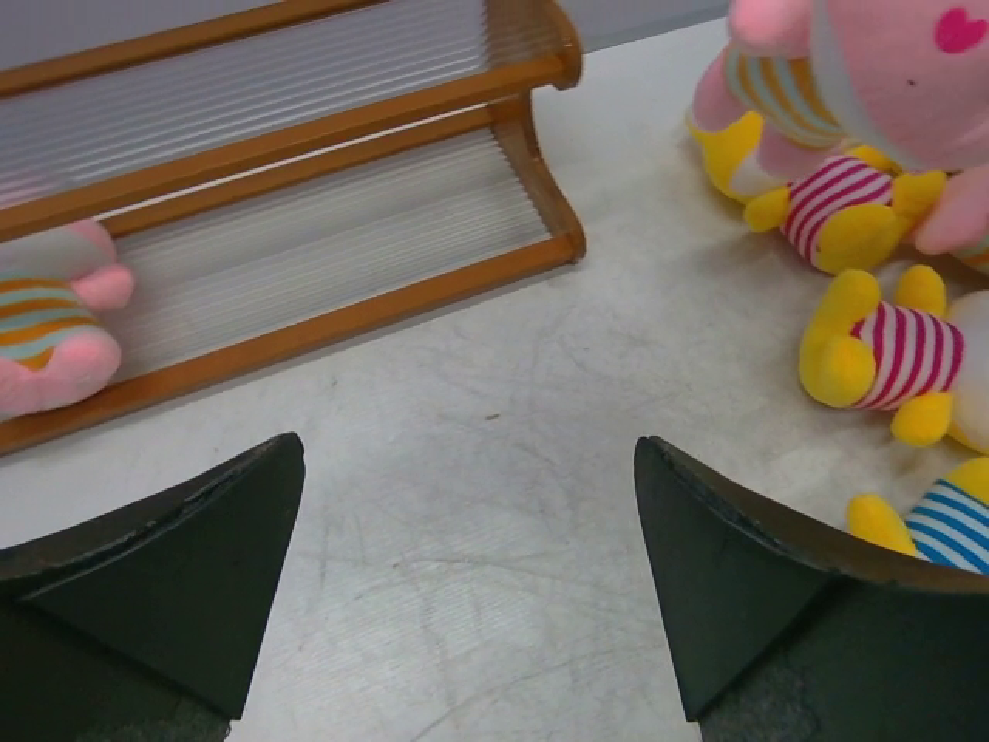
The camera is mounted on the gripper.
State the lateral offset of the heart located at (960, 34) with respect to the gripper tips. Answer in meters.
right by 0.16
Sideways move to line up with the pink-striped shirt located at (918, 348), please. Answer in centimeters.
right by 27
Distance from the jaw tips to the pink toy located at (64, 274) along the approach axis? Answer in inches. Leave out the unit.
9
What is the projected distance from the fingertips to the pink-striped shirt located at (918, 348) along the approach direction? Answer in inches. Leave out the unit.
7
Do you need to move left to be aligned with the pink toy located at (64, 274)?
yes
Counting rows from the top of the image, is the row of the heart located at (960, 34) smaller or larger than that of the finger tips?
smaller
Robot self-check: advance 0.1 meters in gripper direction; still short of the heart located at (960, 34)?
yes
